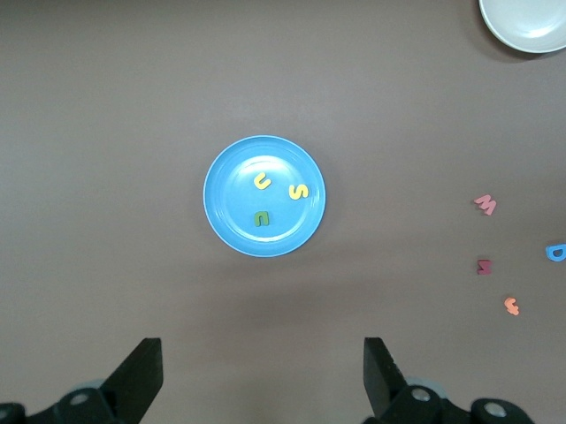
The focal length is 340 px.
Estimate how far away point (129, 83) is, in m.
0.555
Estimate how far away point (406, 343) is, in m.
0.605
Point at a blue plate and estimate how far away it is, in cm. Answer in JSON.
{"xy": [263, 193], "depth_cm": 56.9}
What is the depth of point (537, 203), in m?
0.579
